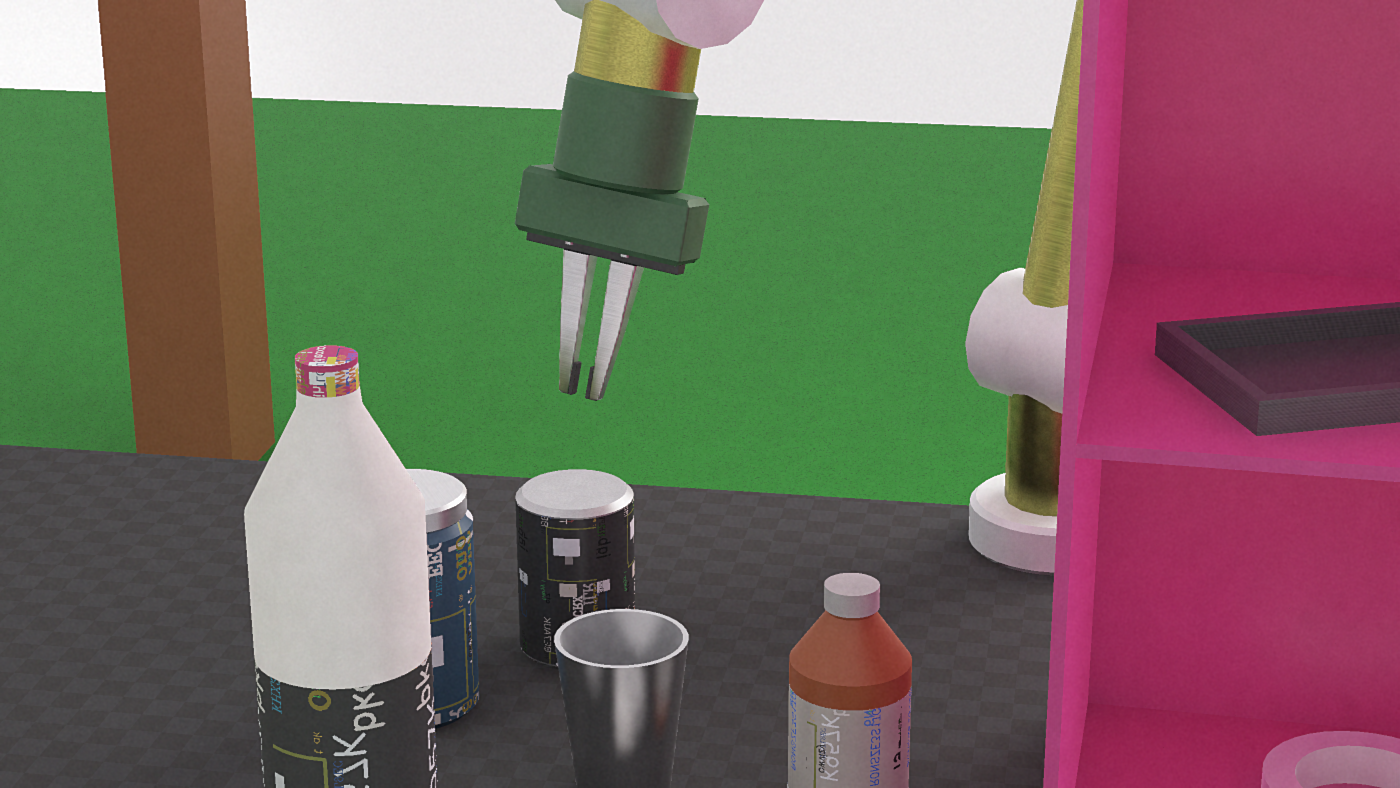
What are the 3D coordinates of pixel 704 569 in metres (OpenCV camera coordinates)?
(0.003, 0.121, 1.718)

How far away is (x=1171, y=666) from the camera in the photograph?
1496 millimetres

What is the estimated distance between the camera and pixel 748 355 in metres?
4.37

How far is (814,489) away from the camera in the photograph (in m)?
3.80

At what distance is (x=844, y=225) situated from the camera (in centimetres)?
512.0

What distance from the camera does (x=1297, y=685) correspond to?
148.3 centimetres

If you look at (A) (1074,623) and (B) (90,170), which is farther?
(B) (90,170)

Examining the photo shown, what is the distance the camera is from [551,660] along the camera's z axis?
157.0 centimetres

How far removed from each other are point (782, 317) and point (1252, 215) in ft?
10.43

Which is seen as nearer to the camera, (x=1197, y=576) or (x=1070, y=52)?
(x=1197, y=576)

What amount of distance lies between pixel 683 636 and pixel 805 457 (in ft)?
8.30

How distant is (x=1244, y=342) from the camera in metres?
1.27

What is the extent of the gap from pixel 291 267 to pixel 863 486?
60.29 inches

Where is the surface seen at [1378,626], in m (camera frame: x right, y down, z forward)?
(0.396, 0.136, 1.460)

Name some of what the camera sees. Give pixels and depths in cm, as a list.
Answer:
- can (571, 553): 154.1 cm

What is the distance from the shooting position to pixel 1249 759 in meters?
1.45

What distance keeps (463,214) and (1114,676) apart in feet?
12.50

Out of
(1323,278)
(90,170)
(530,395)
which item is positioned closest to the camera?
(1323,278)
